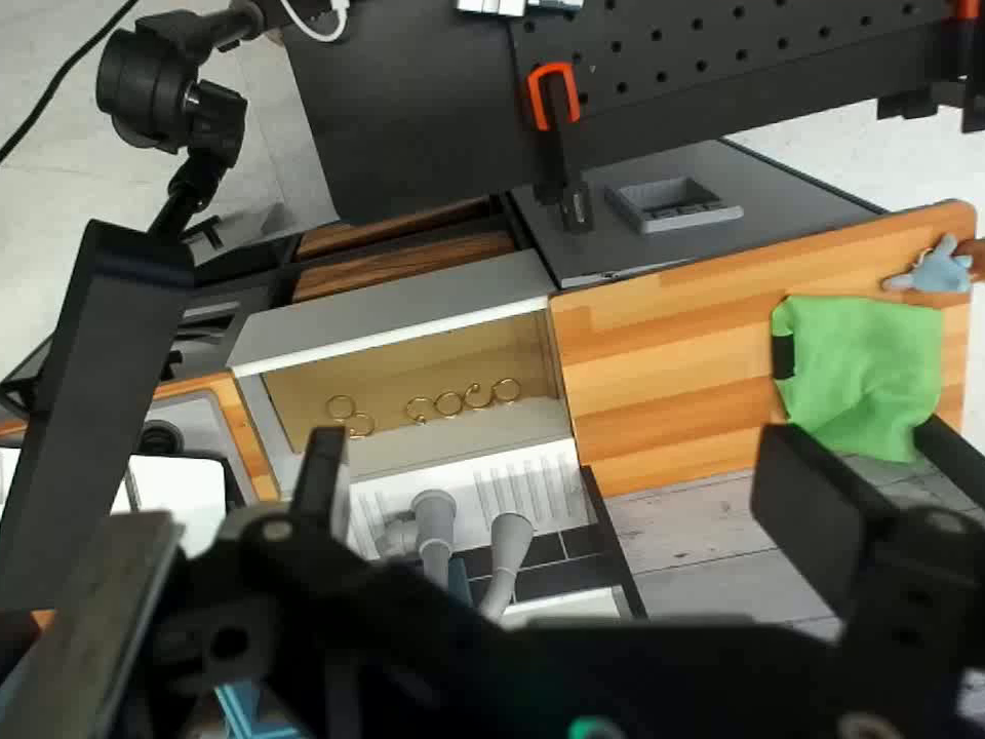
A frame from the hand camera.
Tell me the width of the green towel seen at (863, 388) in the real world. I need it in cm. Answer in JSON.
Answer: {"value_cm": 18.0}
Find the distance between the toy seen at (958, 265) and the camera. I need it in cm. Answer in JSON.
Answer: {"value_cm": 72.8}
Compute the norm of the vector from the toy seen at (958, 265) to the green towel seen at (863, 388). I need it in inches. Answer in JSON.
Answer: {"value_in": 6.2}
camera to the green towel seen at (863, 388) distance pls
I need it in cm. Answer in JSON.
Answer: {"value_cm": 81.9}
